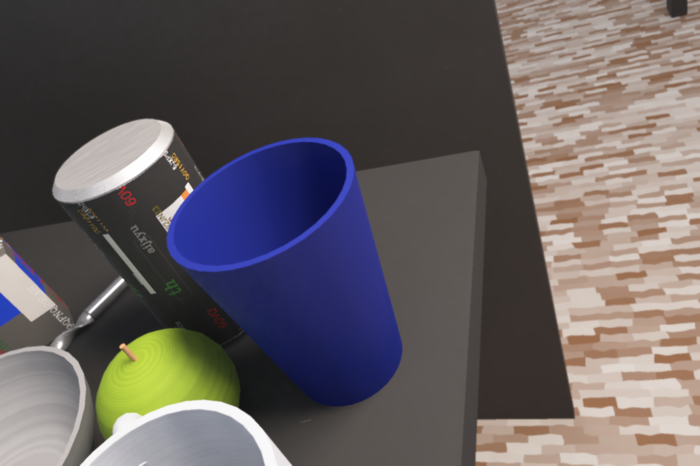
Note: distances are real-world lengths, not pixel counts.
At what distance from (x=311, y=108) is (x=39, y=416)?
413 millimetres

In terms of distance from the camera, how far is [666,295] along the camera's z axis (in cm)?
105.9

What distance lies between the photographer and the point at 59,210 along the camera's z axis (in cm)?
83.8

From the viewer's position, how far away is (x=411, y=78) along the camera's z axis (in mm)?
591

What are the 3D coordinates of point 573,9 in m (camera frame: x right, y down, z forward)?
(0.766, -0.768, 2.009)

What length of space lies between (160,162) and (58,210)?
650 mm

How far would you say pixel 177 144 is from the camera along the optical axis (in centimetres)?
29.2

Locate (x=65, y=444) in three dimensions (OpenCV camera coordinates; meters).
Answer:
(-0.155, 0.115, 0.318)

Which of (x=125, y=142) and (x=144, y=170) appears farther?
(x=125, y=142)

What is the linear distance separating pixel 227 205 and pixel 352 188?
0.075 m

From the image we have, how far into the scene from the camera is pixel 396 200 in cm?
38.7

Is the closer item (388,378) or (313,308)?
(313,308)

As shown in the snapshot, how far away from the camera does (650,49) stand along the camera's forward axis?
1666 mm

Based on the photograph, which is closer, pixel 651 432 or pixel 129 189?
pixel 129 189

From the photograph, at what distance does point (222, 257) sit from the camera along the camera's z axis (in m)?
0.268

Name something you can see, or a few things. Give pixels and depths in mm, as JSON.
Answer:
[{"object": "can", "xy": [135, 217], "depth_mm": 278}]

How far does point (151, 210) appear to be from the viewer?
279mm

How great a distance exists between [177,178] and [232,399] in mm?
109
